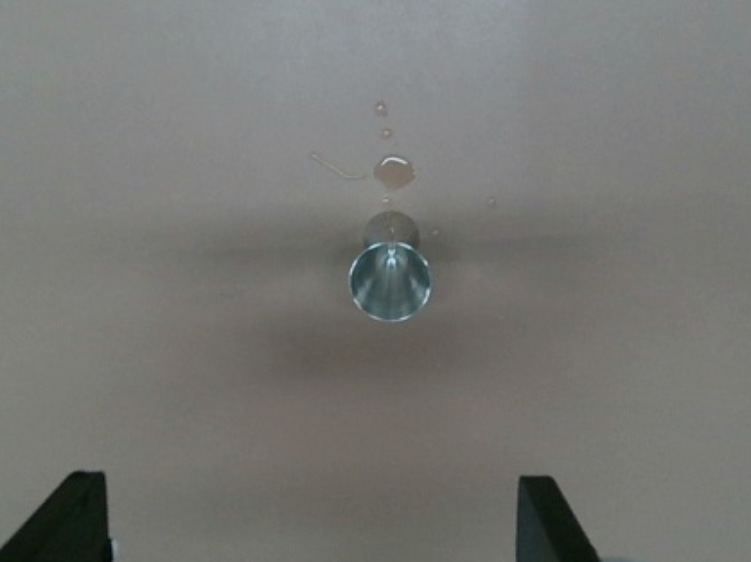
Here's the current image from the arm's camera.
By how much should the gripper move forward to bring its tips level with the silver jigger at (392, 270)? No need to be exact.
26 cm ahead.
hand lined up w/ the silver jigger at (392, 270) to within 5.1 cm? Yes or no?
yes
